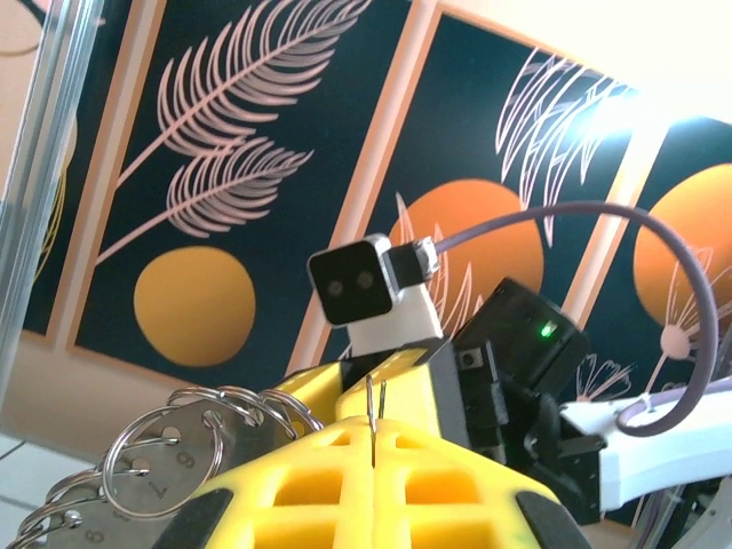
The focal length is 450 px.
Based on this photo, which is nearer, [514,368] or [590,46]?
[514,368]

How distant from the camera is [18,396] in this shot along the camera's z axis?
0.67 metres

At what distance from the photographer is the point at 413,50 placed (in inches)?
23.80

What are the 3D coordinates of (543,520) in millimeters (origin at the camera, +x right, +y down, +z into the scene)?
(23, 31, 57)

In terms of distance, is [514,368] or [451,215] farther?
[451,215]

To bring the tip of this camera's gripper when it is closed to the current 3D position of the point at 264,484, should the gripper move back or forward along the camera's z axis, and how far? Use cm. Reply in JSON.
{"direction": "back", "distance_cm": 2.7}

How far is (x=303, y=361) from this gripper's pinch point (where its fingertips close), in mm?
590

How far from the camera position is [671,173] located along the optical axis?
2.067ft

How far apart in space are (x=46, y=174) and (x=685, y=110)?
0.88 m

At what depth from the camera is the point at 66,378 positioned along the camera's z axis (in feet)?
2.19

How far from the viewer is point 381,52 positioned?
60.5 centimetres

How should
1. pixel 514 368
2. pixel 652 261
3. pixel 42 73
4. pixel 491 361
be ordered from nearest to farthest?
pixel 491 361
pixel 514 368
pixel 42 73
pixel 652 261

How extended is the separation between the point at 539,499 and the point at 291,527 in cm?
3.4

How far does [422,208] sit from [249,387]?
36.5cm

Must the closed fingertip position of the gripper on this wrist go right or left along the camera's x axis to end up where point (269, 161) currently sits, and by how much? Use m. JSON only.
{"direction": "left", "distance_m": 0.132}

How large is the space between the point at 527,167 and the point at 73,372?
0.72 metres

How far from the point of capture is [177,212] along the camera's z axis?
0.64 metres

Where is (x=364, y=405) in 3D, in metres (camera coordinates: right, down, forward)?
(0.000, 0.043, 0.150)

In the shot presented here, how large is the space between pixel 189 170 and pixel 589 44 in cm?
57.3

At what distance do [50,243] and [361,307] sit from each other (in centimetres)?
60.3

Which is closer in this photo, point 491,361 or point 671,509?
point 491,361

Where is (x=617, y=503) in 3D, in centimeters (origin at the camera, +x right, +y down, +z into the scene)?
(16.8, 15.0, 29.6)

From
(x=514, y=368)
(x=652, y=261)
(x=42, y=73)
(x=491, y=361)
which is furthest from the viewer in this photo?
(x=652, y=261)

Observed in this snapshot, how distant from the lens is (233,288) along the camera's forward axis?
0.65m

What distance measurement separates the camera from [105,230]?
25.17 inches

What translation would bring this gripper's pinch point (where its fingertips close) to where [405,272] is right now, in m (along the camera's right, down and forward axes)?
(0.020, -0.036, 0.143)

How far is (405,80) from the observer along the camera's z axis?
0.61 metres
